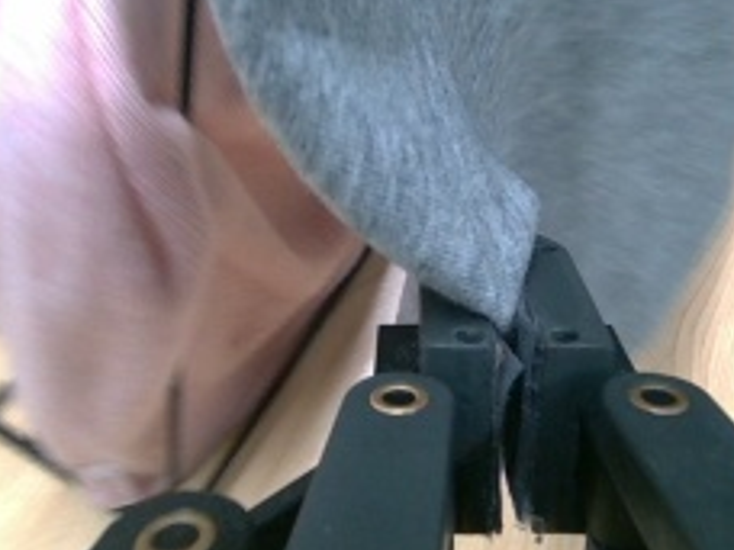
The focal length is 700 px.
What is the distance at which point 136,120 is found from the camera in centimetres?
12.8

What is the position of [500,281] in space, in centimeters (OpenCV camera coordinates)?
(1.8, 0.1, 9.1)

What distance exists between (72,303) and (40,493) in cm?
14.7

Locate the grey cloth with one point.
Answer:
(458, 56)

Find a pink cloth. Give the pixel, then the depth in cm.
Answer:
(85, 262), 14.4 cm

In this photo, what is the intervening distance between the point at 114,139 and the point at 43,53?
0.019 m

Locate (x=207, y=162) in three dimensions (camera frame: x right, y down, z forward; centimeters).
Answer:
(-3.4, -2.4, 15.1)

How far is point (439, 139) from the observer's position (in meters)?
0.087

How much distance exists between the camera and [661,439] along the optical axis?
0.208ft

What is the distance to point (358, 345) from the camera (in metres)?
0.287

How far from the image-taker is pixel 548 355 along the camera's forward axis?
7.7 cm

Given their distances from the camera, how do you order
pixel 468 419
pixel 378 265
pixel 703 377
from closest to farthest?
1. pixel 468 419
2. pixel 703 377
3. pixel 378 265

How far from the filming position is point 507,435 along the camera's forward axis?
87 millimetres

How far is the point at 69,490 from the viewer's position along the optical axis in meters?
0.266

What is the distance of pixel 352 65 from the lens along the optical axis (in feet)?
0.272

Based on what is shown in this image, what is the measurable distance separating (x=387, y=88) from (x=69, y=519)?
0.769 ft

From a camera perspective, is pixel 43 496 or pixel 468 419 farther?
pixel 43 496

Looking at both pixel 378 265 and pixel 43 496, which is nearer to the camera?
pixel 43 496
